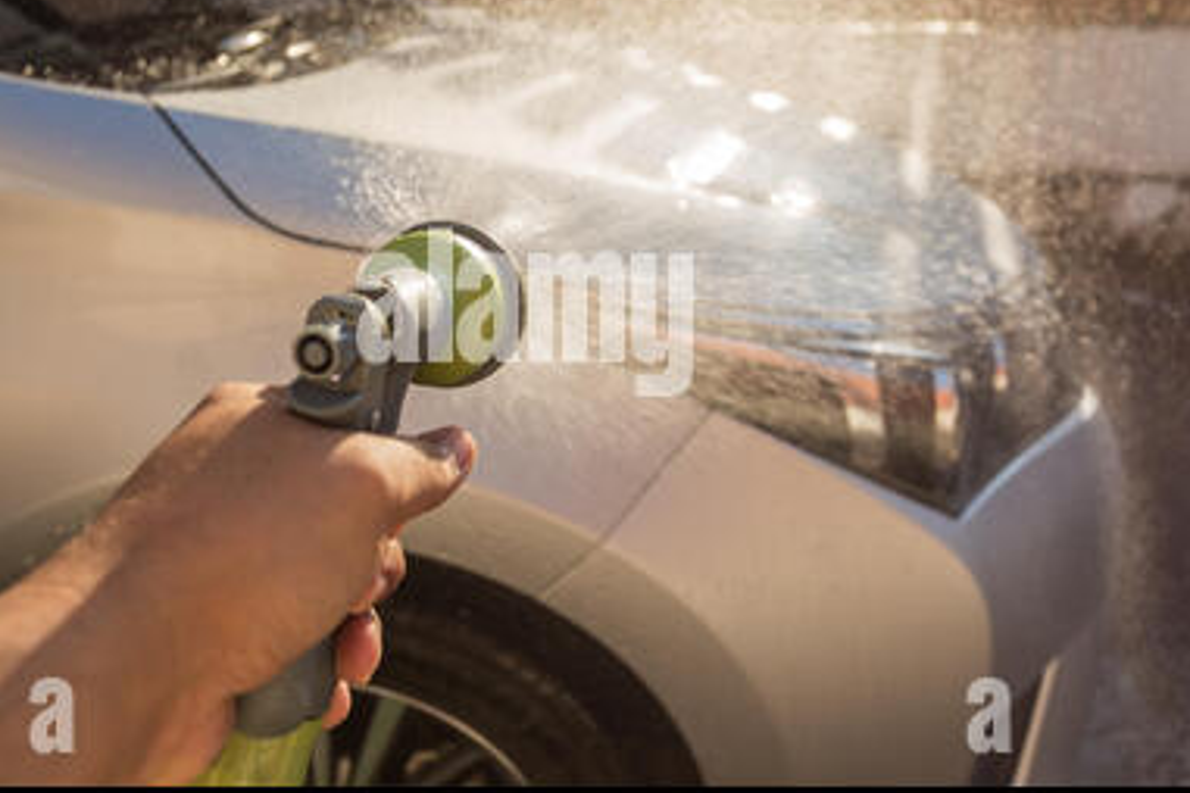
Input: What's the z-distance of the car headlight at pixel (897, 398) from the camera in m? Leave out the unit.
Output: 2.13
